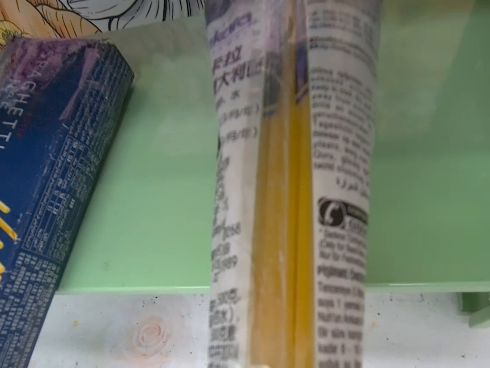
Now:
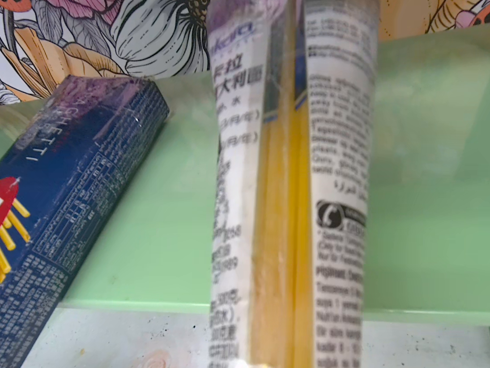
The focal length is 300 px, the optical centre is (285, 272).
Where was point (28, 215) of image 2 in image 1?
[8, 210]
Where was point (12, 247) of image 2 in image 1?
[0, 246]
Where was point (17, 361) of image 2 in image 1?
[27, 351]
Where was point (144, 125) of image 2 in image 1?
[110, 97]
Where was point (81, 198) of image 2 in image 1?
[60, 188]
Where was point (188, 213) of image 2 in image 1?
[171, 195]
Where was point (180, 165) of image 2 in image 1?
[155, 140]
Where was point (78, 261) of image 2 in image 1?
[67, 250]
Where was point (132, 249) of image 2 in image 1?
[119, 234]
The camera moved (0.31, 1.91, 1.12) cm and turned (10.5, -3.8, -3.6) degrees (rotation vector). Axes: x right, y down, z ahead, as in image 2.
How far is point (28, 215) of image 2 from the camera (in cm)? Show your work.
Match in image 1: (8, 210)
Lens distortion: small
Without the rotation = (8, 210) rotated by (-10.5, 3.8, 3.6) degrees = (51, 252)
Disparity in y = 252 - 215 = 37 px
Pixels from centre = 252 - 272 = -20 px
Depth = (focal length * move down - pixels from centre * move ahead) / disparity = (300 * 1.91 - (-20) * 1.12) / 37 = (573 - (-22.4)) / 37 = 595.4 / 37 = 16.1 cm
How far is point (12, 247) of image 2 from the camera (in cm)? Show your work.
Match in image 1: (0, 246)
Lens distortion: small
Without the rotation = (0, 246) rotated by (-10.5, 3.8, 3.6) degrees = (37, 285)
Disparity in y = 285 - 247 = 38 px
Pixels from centre = 285 - 272 = 13 px
Depth = (focal length * move down - pixels from centre * move ahead) / disparity = (300 * 1.91 - 13 * 1.12) / 38 = (573 - 14.56) / 38 = 558.44 / 38 = 14.7 cm
